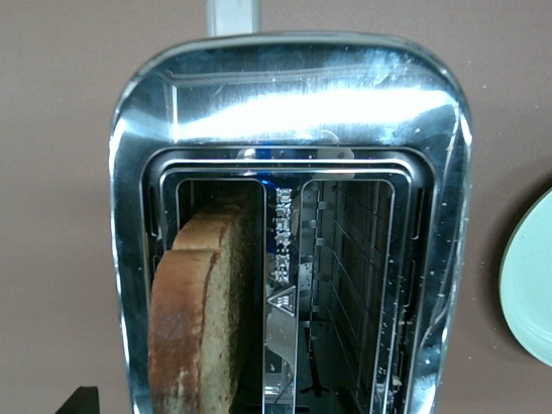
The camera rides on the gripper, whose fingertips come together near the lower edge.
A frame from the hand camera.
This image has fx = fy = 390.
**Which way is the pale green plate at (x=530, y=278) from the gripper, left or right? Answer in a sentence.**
In the photo, the pale green plate at (x=530, y=278) is found to the right of the gripper.

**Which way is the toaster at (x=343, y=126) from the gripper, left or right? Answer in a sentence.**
In the photo, the toaster at (x=343, y=126) is found to the right of the gripper.

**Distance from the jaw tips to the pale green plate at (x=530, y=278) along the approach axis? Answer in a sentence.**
In the pointing direction, the distance still to close between the jaws and the pale green plate at (x=530, y=278) is 7.0 inches.

